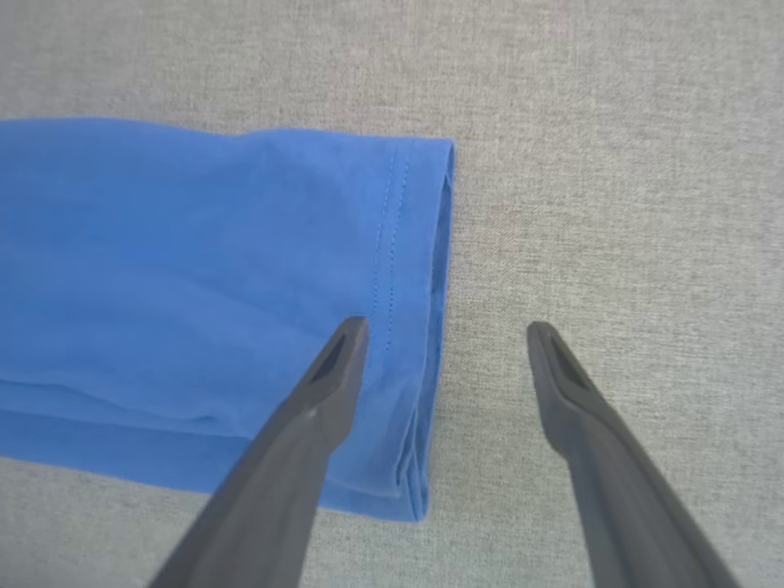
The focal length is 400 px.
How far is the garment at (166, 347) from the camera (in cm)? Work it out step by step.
Real span ≈ 13.2 cm
Edge pixels: (157, 484), (182, 130)
Span in the image = sqrt((182 - 157)^2 + (484 - 130)^2) = 355 px
Depth = focal length * real span / span in the image = 400 * 13.2 / 355 = 14.9 cm
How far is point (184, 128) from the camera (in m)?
0.138
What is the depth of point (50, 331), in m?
0.138
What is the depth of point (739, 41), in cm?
13.4
